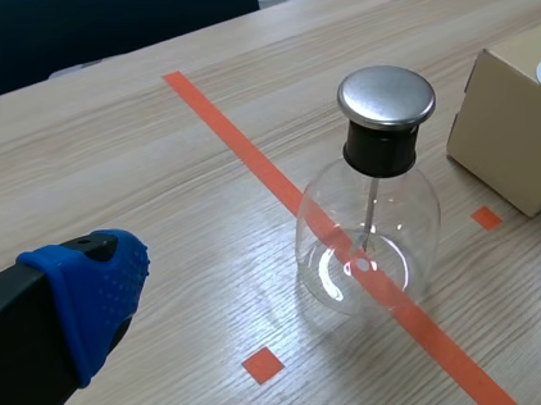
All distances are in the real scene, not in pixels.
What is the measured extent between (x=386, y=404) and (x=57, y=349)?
0.254 m

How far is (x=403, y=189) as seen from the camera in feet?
0.930

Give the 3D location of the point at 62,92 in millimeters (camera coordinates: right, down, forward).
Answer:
(-206, -109, 522)

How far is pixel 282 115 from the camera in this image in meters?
0.490

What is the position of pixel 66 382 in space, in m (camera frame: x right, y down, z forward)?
(-0.037, 0.032, 0.091)

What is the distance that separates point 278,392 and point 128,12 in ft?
1.602

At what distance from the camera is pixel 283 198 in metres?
0.417

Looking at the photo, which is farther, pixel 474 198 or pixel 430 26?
pixel 430 26

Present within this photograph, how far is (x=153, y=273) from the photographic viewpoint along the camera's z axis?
37.0cm

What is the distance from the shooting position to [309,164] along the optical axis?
44.4 centimetres

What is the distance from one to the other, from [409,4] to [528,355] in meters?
0.480

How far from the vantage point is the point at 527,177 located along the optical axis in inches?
14.95

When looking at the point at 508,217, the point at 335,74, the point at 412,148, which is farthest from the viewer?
the point at 335,74

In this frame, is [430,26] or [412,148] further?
[430,26]

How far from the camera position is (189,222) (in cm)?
40.2

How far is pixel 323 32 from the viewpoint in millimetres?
595

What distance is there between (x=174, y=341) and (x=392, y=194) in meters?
0.170

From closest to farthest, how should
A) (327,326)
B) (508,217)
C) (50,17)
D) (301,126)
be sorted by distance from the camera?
(327,326)
(508,217)
(301,126)
(50,17)

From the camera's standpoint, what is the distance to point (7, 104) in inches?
20.07

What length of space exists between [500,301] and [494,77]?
168 mm

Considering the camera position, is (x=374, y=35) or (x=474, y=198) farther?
(x=374, y=35)

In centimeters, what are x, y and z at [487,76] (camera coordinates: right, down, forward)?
(16.6, -9.7, 37.9)

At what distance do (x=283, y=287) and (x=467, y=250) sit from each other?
5.67 inches
